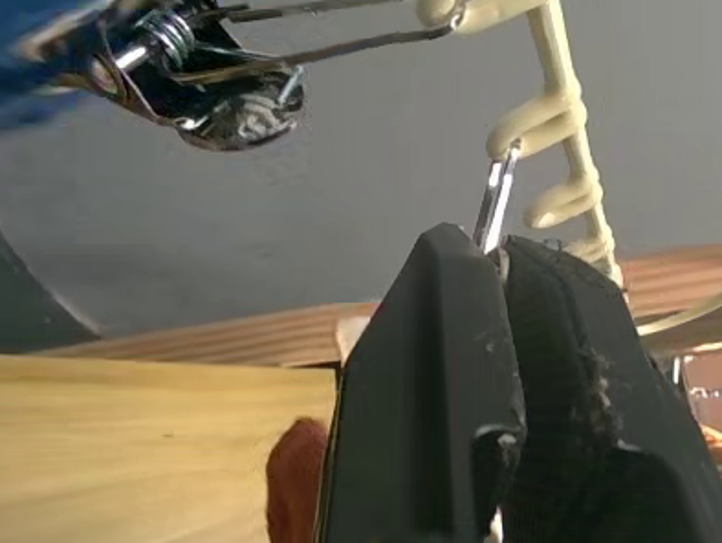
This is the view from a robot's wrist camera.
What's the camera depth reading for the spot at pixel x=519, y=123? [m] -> 0.129
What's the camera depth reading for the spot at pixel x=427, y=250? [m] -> 0.081
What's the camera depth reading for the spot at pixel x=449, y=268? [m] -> 0.077
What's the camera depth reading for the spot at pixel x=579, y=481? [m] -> 0.064
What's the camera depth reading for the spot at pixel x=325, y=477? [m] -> 0.071
